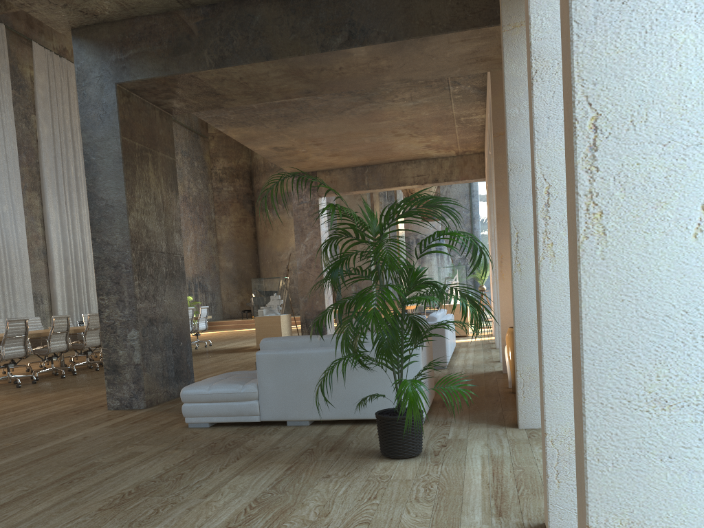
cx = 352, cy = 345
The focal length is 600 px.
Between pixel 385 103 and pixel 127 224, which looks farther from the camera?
pixel 385 103

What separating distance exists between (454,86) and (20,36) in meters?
14.2

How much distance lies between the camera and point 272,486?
131 inches

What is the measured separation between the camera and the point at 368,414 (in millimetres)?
4768

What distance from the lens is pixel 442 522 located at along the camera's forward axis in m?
2.66

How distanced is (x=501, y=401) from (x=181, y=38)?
4562 millimetres

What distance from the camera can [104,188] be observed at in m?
6.10

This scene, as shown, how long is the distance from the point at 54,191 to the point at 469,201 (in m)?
12.4

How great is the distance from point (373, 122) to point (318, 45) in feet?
15.0

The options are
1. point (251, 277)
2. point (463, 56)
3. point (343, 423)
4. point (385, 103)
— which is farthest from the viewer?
point (251, 277)

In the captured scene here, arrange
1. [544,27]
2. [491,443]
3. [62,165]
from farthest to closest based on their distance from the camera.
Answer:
[62,165], [491,443], [544,27]

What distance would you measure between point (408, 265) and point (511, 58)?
1632mm

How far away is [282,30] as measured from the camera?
559 centimetres

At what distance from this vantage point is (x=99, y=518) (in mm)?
3002

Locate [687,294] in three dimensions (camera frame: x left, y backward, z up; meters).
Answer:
(-0.76, -1.37, 0.12)

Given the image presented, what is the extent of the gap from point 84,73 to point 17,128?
493 inches

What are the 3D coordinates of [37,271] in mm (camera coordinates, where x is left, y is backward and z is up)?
(8766, -16838, 2057)

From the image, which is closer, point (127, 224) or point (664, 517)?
point (664, 517)

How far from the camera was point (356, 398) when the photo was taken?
477cm

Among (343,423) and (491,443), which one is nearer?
(491,443)

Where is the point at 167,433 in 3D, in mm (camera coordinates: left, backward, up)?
(1509, -4940, -718)

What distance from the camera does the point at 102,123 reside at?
6.04 metres

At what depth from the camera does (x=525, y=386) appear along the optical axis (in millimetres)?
4290
